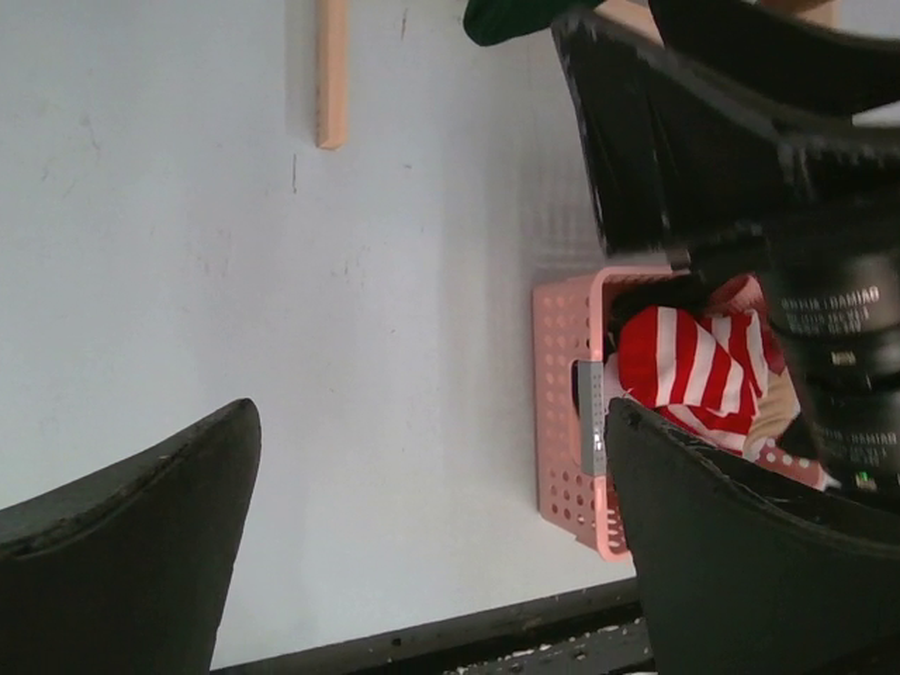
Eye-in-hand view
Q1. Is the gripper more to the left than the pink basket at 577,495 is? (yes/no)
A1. yes

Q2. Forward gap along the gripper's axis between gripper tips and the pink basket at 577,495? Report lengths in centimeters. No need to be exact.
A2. around 11 cm

